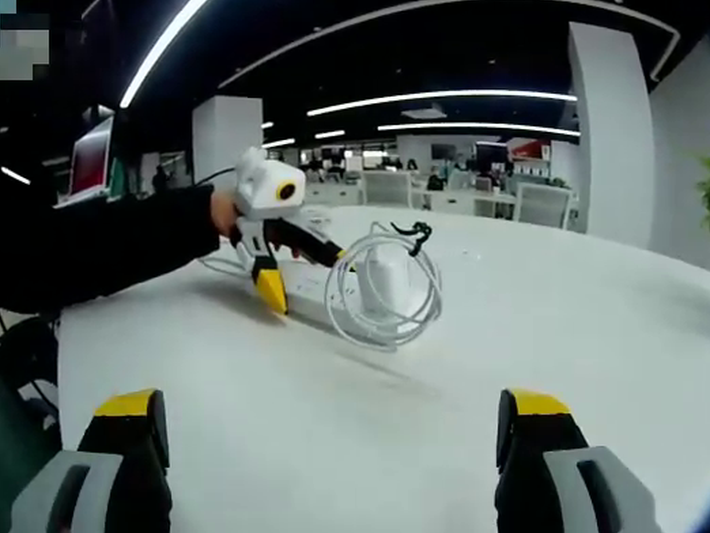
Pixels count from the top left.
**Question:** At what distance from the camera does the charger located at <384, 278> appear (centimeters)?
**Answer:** Roughly 23.9 cm.

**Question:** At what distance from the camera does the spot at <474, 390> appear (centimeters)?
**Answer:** Roughly 18.5 cm.

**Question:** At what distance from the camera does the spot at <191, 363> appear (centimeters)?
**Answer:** Roughly 19.3 cm.

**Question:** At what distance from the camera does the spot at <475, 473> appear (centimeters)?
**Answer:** Roughly 11.3 cm.

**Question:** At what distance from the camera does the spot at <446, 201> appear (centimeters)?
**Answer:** Roughly 235.1 cm.

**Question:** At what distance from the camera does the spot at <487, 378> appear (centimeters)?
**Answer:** Roughly 19.9 cm.

